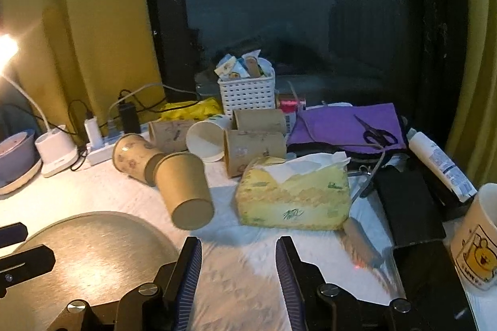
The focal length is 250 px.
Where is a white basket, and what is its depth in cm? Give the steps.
Position in the image: (240, 94)
Endpoints: (221, 98), (274, 88)
Span in the image = sqrt((274 - 221)**2 + (98 - 88)**2) = 54 px
Real span ~ 9.8 cm
Distance from the camera = focal length * real span / span in the image = 250 * 9.8 / 54 = 45.4 cm
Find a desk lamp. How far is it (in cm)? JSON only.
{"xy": [61, 150], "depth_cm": 46.6}
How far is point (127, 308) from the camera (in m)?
0.065
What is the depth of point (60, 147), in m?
0.462
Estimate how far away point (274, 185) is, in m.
0.256
